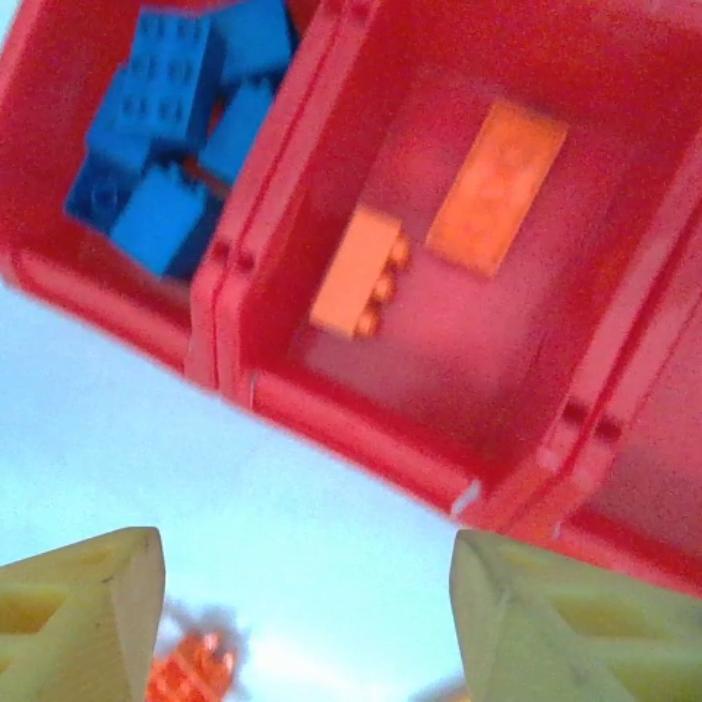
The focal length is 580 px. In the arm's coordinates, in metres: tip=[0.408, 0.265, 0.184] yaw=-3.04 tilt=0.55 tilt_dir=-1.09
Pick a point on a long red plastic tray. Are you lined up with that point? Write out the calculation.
Long red plastic tray: pixel (318, 424)
Going straight down, the gripper lands at: (379, 454)
Gap right in the picture ≈ -0.024 m
Gap up in the picture ≈ 0.009 m
Picture right, in the arm's axes = (cos(yaw), sin(yaw)) = (cos(-3.04), sin(-3.04)) = (-0.995, -0.101)
Picture up, in the arm's axes = (-sin(yaw), cos(yaw)) = (0.101, -0.995)
Move = gap right × picture right + gap up × picture up = -0.024 × (-0.995, -0.101) + 0.009 × (0.101, -0.995) = (0.025, -0.007) m
Goal = tip + move = (0.408, 0.265) + (0.025, -0.007) = (0.433, 0.258) m
Distance to move = √(0.025² + (-0.007)²) = 0.026 m
Lined up (within 0.02 m)? 0.026 ≥ 0.02, so no
